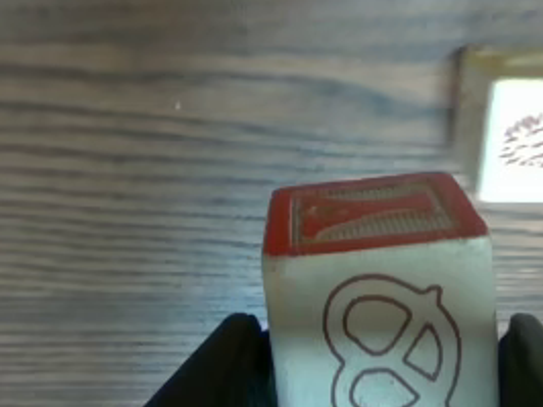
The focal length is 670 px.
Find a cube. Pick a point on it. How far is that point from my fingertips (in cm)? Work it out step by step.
Where the fingertips would meet: pixel (356, 353), depth ≈ 9.5 cm
Cube: pixel (376, 250), depth ≈ 8.6 cm
Ahead = object depth - fingertip depth = 8.6 - 9.5 = -0.9 cm
Right of the fingertips ≈ 0.3 cm
Down from the fingertips ≈ -1.7 cm
Total distance = sqrt(ahead^2 + right^2 + down^2) = sqrt((-0.9)^2 + 0.3^2 + (-1.7)^2) = 1.9 cm
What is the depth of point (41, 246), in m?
0.183
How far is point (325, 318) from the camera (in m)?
0.086
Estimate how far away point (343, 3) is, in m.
0.168
